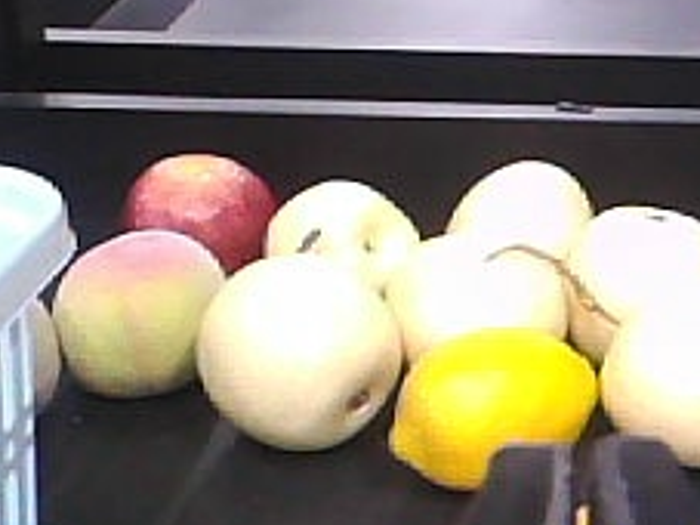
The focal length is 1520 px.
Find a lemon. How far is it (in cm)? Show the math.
Location: (507, 384)
Edge pixels: (393, 447), (582, 355)
Size in pixels = sqrt((582 - 393)^2 + (447 - 355)^2) = 210 px
True size ≈ 8.6 cm
Distance from the camera = focal length * true size / size in pixels = 1520 * 8.6 / 210 = 62.2 cm
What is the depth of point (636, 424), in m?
0.626
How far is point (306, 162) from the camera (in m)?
0.862
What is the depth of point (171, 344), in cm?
67.8
